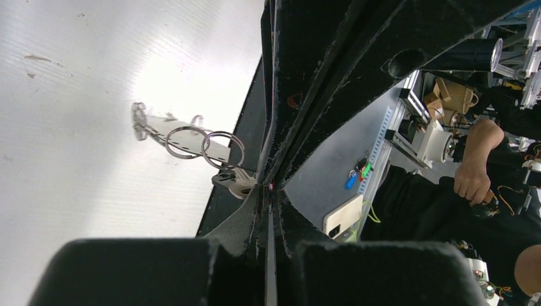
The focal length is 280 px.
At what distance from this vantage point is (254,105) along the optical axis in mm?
430

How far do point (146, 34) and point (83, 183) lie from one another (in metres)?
0.175

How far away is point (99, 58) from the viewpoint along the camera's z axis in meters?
0.276

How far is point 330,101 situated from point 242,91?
0.336 metres

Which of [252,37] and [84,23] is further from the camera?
[252,37]

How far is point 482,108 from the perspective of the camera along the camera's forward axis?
3076mm

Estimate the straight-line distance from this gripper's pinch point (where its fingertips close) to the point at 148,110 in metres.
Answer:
0.236

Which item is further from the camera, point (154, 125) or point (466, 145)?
point (466, 145)

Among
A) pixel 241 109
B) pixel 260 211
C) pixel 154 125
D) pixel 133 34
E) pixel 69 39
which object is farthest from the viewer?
pixel 241 109

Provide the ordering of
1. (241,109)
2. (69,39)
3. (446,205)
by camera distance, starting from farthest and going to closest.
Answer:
(446,205)
(241,109)
(69,39)

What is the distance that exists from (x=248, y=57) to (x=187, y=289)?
1.317 feet

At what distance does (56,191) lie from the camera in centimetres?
27.9

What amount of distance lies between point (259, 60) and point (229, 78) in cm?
6.4

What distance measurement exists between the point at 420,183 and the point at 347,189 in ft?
1.550

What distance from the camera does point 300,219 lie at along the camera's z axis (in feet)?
0.306

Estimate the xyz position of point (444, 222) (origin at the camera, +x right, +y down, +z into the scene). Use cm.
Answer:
(56.6, 22.3, 90.8)

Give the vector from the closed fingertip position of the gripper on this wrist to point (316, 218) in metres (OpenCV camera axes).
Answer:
(0.098, 0.128, 0.489)

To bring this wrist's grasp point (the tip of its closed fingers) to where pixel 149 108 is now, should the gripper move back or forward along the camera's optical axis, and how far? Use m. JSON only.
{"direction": "forward", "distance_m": 0.172}

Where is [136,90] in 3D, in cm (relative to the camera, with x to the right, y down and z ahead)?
(-15.4, -7.2, 30.7)

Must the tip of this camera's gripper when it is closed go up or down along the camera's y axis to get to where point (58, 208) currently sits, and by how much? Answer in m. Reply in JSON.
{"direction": "down", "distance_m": 0.036}

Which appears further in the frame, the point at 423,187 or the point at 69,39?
the point at 423,187

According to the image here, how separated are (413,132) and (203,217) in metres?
0.743

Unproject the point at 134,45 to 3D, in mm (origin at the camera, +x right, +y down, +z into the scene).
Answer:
(-150, -118, 294)

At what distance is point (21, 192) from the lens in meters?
0.260

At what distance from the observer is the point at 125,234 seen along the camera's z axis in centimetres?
34.0

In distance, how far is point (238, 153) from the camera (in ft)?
1.394

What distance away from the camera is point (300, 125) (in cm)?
9.4
